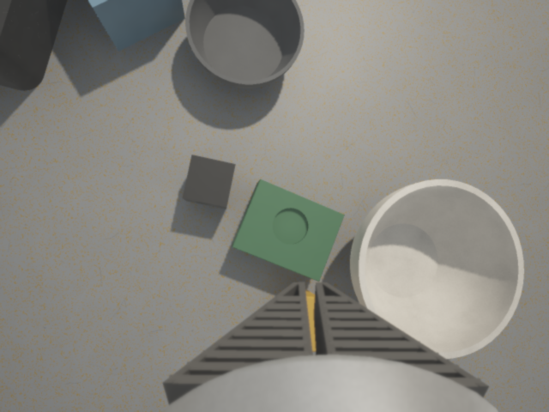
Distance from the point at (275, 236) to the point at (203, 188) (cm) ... 6.1
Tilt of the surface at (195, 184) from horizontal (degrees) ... 0
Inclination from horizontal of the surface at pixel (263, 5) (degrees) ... 64
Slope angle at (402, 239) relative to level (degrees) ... 0
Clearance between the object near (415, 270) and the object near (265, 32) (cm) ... 11.3
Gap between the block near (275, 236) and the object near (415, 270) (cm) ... 1.3
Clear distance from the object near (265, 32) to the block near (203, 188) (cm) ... 5.5
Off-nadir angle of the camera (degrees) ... 9
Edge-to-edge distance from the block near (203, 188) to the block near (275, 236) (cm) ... 1.4
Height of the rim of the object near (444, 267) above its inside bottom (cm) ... 5.4
